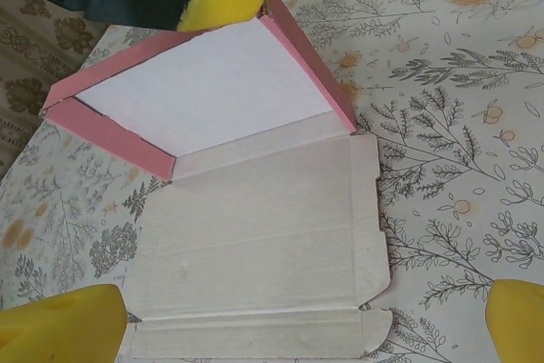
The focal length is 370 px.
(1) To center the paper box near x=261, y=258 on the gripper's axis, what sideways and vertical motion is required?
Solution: The gripper should go 30 millimetres left and 115 millimetres down.
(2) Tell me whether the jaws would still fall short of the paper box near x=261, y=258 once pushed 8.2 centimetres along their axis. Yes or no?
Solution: Yes
